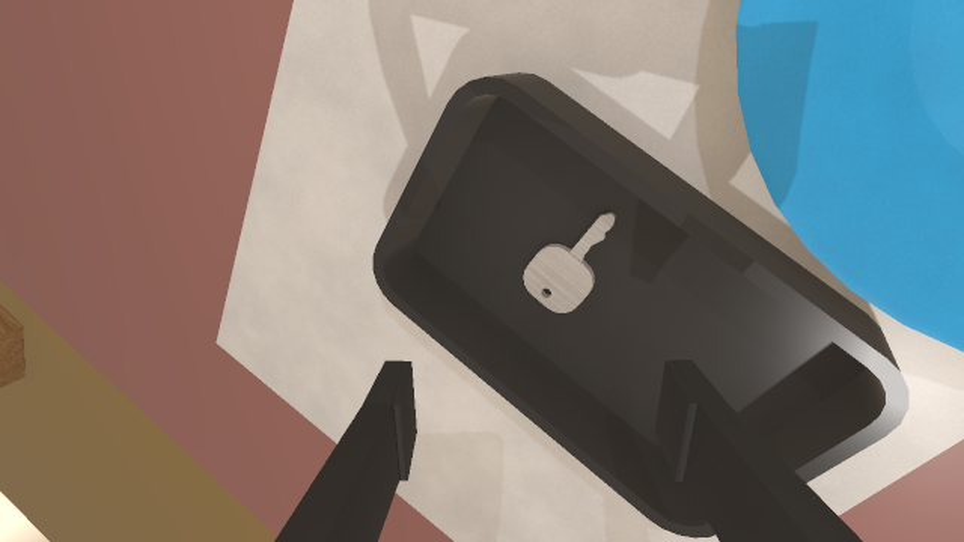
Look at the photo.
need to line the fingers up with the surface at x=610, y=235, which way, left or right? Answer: right
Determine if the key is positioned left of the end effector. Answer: no
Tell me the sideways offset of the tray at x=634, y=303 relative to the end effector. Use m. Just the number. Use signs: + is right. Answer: 0.039
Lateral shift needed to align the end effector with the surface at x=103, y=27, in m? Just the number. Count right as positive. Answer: -0.204
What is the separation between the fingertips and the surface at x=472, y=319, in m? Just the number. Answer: 0.075
